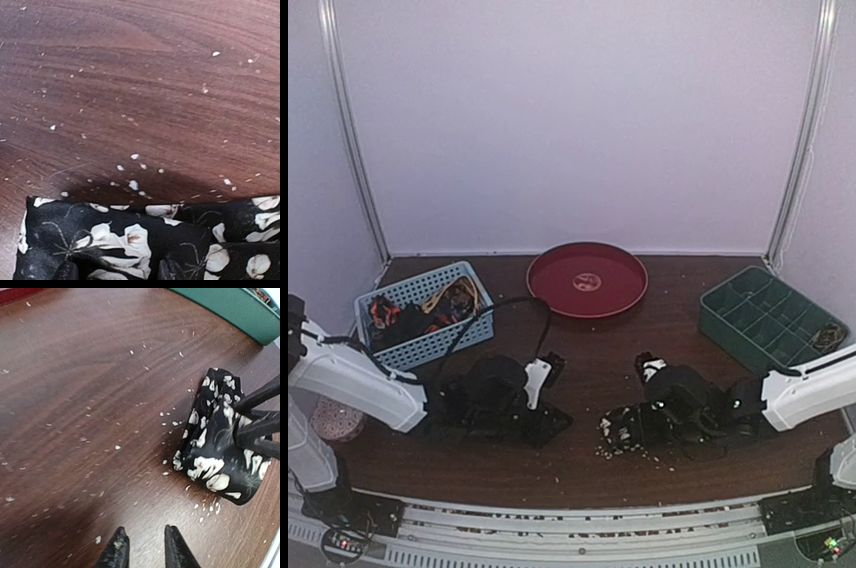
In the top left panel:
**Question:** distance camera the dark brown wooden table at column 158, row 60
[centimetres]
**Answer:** 15.9 centimetres.

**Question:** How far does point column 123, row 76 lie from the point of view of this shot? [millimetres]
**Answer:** 160 millimetres.

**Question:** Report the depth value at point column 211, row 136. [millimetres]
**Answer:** 142 millimetres.

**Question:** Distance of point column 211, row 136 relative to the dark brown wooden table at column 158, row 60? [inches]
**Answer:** 2.2 inches.

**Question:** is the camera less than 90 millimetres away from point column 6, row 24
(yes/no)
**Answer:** No.

